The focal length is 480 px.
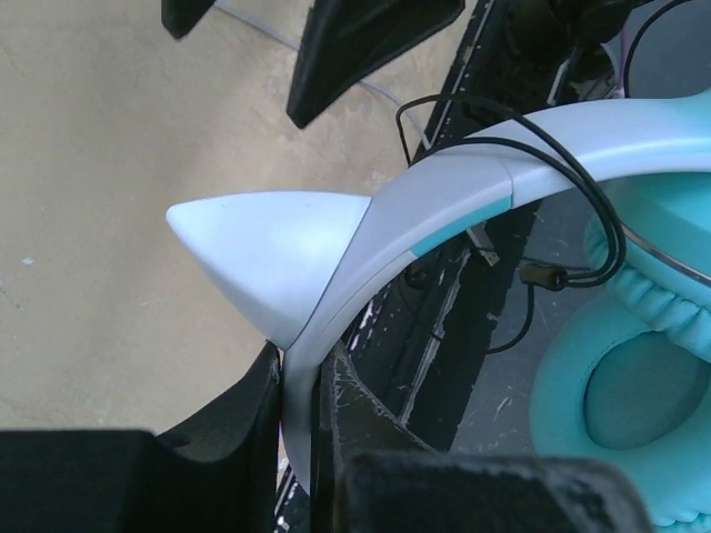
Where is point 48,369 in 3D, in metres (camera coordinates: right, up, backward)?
(-0.214, -0.072, -0.321)

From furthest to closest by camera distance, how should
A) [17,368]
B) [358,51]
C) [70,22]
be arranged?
[70,22] → [17,368] → [358,51]

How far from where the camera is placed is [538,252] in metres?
0.440

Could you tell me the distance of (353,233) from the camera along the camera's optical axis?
11.2 centimetres

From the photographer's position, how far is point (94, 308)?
1.096 feet

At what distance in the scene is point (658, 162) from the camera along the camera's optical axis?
9.2 centimetres

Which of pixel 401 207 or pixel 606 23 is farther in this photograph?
pixel 606 23

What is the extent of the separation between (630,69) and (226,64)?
15.88 inches

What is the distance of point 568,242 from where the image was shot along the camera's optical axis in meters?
0.448

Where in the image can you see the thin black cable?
(541,273)

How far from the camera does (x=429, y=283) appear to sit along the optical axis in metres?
0.407

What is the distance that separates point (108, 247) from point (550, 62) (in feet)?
1.363

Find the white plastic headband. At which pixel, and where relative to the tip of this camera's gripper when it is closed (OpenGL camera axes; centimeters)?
[436, 183], offset (3.1, 4.4, 4.5)

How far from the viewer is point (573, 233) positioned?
451 mm

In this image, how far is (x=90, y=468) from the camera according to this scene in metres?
0.031

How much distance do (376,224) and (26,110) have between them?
34.9 centimetres

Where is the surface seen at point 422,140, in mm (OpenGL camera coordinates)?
(58, 110, -422)

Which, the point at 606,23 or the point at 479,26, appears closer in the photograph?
the point at 606,23

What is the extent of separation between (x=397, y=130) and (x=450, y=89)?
0.222 feet
